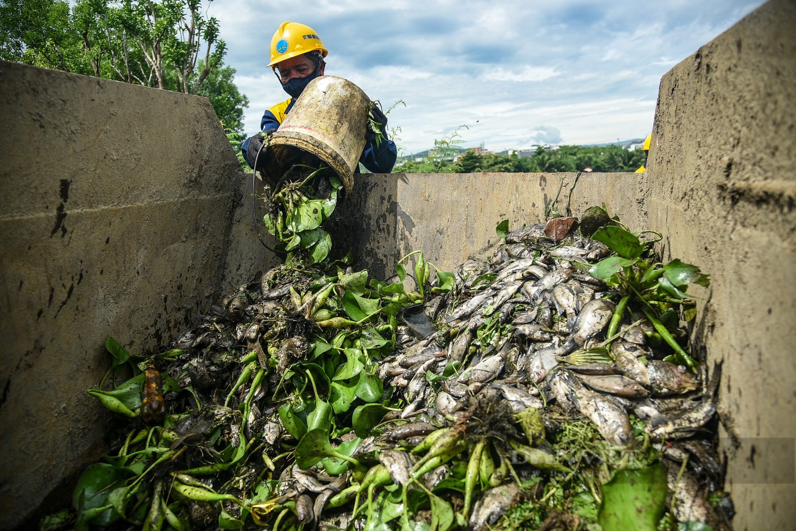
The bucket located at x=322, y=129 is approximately 0.32 meters in width.
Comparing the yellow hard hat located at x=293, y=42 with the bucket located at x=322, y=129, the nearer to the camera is the bucket.
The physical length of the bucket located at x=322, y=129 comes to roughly 0.45 meters.
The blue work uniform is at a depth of 2.17 meters.
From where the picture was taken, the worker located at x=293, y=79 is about 2.33 meters away.
